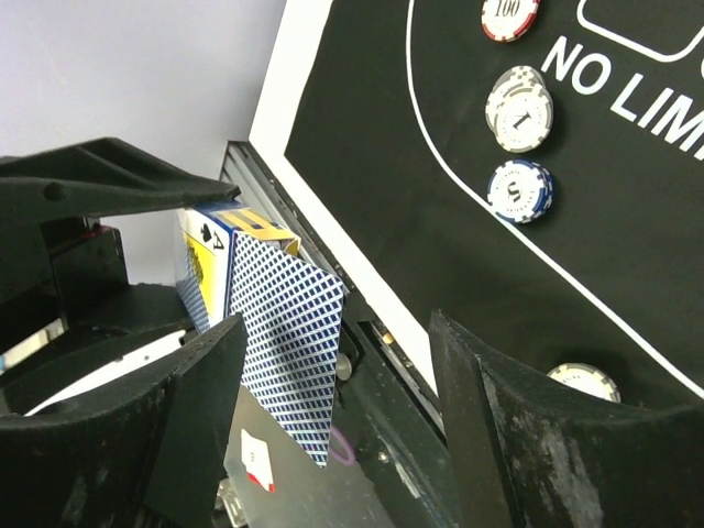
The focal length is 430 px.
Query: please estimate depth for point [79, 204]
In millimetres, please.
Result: Roughly 179 millimetres
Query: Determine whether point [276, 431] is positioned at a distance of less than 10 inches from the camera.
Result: No
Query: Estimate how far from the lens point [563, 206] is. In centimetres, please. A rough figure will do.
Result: Roughly 28 centimetres
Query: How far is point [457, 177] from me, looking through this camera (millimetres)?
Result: Roughly 338 millimetres
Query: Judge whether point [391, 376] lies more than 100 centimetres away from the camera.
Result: No
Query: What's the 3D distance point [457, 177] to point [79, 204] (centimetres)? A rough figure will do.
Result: Roughly 26 centimetres
